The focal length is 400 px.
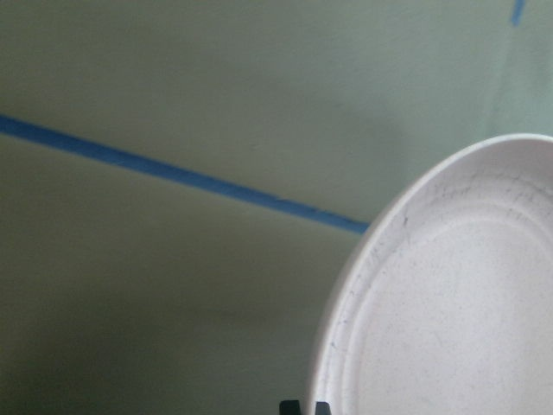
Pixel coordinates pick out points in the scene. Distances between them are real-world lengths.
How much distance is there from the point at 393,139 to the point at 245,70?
0.428 feet

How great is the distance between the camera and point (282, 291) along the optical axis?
299mm

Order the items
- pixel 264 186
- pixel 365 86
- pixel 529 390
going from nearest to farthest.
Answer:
pixel 529 390 → pixel 264 186 → pixel 365 86

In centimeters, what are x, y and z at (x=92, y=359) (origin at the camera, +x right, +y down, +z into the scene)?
(-11.7, 9.5, 25.4)

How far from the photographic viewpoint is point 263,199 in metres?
0.288

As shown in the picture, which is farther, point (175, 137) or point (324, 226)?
point (324, 226)

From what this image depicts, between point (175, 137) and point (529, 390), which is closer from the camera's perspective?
point (529, 390)

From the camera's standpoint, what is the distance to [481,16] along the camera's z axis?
1.134 ft

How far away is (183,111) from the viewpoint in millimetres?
263

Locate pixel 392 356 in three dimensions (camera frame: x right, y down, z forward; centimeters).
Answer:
(5.3, 6.8, 18.6)

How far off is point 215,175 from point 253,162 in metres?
0.029

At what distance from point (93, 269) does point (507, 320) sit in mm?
241

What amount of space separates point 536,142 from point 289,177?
155mm

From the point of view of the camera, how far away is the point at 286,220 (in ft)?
0.970

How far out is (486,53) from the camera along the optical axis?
351mm

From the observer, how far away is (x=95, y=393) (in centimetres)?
25.7

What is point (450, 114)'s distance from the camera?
1.121ft

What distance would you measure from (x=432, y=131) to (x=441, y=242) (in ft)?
0.556

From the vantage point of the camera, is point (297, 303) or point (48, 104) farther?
point (297, 303)

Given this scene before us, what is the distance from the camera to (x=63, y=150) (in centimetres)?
24.0

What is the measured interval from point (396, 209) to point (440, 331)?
0.237 ft

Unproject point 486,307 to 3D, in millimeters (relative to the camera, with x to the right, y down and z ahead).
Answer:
(108, 50, 207)

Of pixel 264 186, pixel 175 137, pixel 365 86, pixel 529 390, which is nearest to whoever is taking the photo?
pixel 529 390
